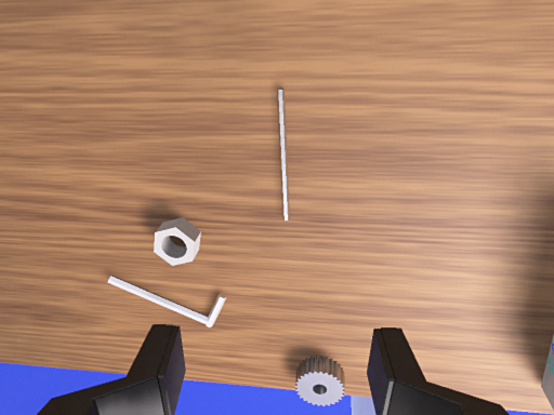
the gear at (320,380) distance to camera: 29.0 cm.
the hex key at (171,304) distance to camera: 29.1 cm.
the spot at (287,196) distance to camera: 24.1 cm.
